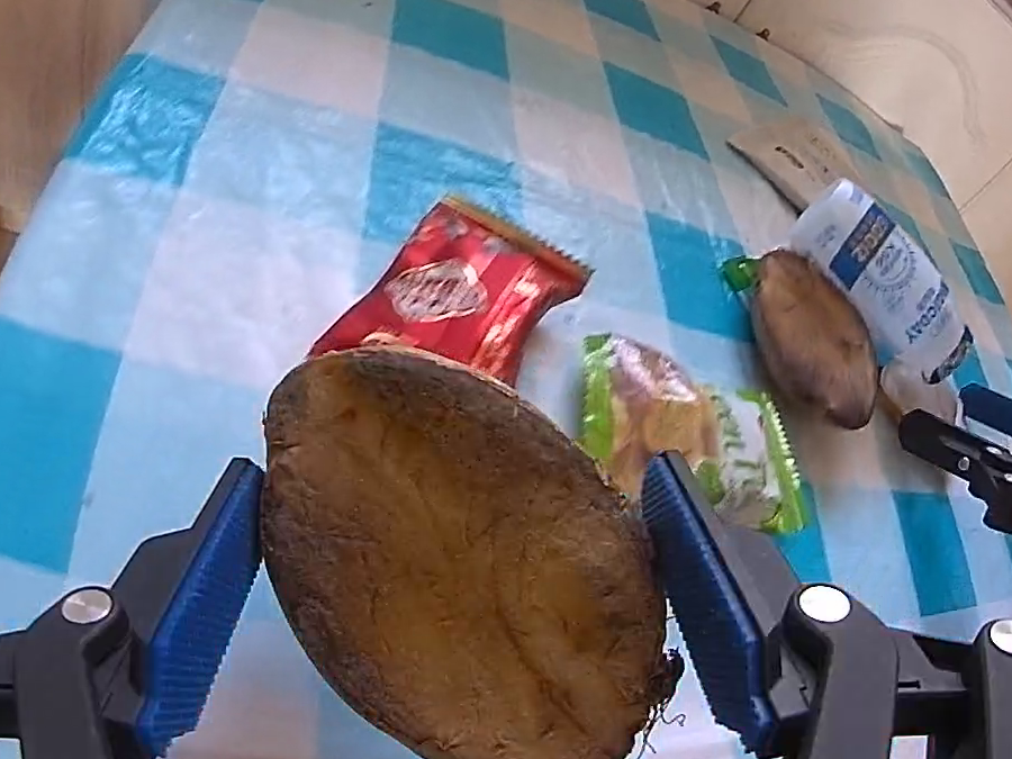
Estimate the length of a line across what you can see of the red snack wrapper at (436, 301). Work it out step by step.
Physical size: about 4.6 cm
Edge pixels: (390, 266), (518, 362)
Size in pixels = sqrt((518 - 390)^2 + (362 - 266)^2) = 160 px
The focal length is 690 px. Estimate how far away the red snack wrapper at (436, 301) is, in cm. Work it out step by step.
Distance = focal length * physical size / size in pixels = 690 * 4.6 / 160 = 19.8 cm
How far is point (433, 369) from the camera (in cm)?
11.2
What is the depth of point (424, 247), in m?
0.201
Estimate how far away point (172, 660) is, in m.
0.069
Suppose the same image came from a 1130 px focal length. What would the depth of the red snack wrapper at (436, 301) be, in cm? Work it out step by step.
Distance = focal length * physical size / size in pixels = 1130 * 4.6 / 160 = 32.5 cm
